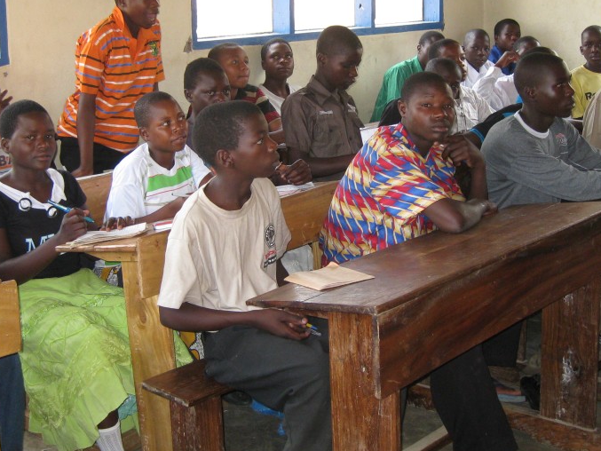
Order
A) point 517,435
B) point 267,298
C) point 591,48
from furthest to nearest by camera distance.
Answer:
point 591,48 → point 517,435 → point 267,298

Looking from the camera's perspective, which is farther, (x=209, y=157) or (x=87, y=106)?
(x=87, y=106)

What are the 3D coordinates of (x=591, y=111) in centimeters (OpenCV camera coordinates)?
(146, -57, 470)

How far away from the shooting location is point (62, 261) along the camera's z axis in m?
3.50

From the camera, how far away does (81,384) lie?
9.89ft

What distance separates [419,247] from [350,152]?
176 centimetres

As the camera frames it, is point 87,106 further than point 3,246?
Yes

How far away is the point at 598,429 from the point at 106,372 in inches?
68.9

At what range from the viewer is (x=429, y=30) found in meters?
8.62

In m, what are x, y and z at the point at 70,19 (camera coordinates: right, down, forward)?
(-1.45, -1.30, 5.87)

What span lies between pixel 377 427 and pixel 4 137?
180 centimetres

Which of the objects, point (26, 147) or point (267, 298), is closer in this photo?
point (267, 298)

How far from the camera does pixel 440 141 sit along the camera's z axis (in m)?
3.34

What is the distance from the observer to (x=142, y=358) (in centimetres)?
313

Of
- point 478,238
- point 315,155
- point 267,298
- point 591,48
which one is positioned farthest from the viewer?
point 591,48

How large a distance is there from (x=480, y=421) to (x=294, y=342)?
708 millimetres

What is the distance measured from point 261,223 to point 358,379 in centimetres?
76

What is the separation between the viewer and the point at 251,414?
12.7 ft

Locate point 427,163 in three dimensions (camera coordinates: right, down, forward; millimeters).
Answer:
(446, -217, 3297)

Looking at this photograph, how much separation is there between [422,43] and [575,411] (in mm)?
4973

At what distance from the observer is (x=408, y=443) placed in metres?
3.56

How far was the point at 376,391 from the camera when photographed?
2.39 meters

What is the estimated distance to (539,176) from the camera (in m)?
3.67
